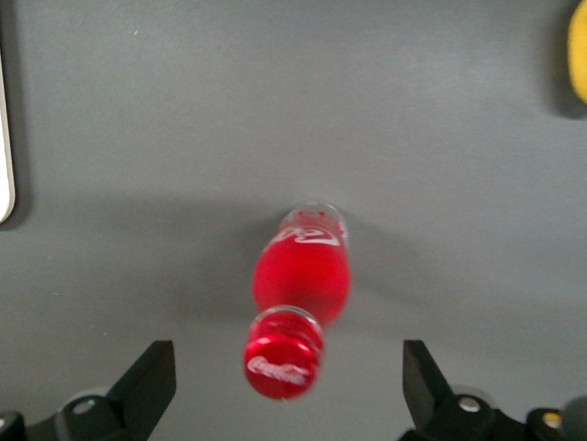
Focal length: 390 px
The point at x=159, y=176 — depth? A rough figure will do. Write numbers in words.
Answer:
three hundred eleven millimetres
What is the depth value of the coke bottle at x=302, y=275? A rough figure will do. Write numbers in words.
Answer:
one hundred seventy millimetres
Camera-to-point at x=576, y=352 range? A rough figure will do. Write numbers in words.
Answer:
three hundred nine millimetres
